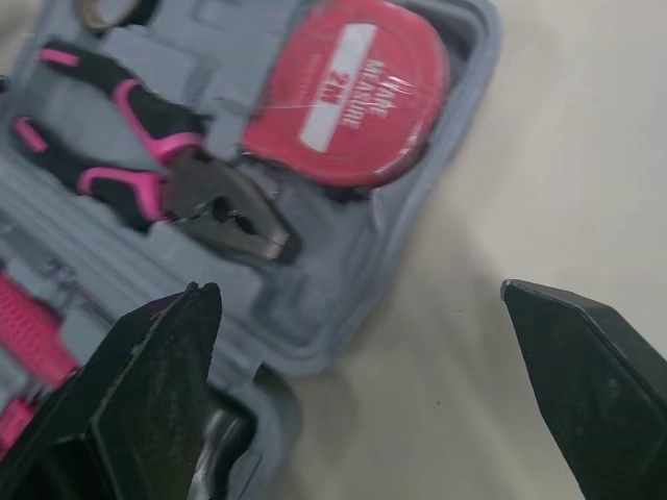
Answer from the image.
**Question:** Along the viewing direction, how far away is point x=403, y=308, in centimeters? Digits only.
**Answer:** 13.5

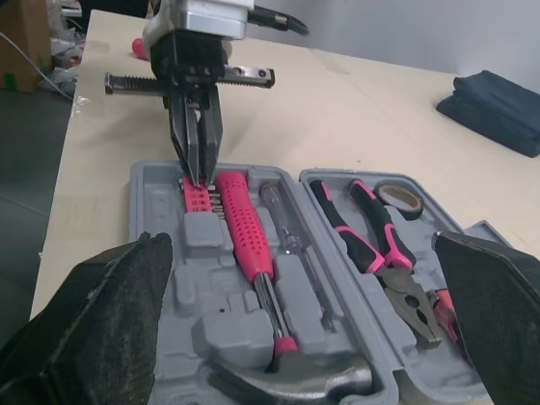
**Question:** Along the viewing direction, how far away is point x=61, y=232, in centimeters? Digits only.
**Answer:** 23.5

